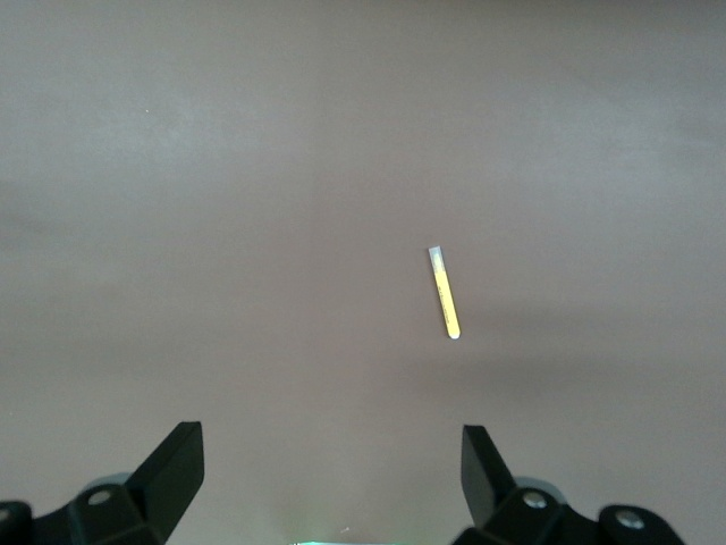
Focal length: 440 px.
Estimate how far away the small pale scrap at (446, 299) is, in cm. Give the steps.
True size ≈ 13.4 cm
Edges: (434, 248), (455, 338)
Apparent size = √((455 − 434)² + (338 − 248)²) = 92 px
Distance = focal length × true size ÷ apparent size = 440 × 13.4 ÷ 92 = 64.1 cm
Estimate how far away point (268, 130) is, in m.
0.572
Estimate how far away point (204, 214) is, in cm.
58.6
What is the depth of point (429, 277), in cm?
61.2
